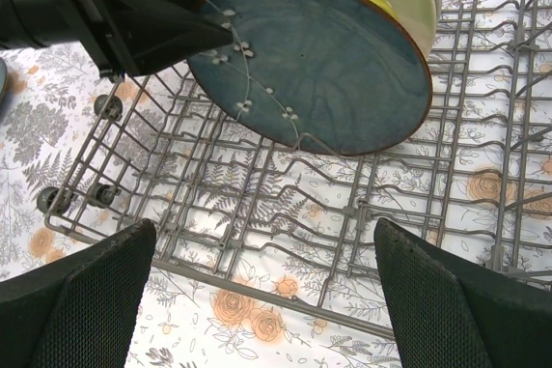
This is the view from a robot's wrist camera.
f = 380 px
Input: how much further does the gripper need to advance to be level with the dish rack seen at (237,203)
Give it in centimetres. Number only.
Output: 16.2
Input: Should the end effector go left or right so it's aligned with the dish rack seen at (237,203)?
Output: left
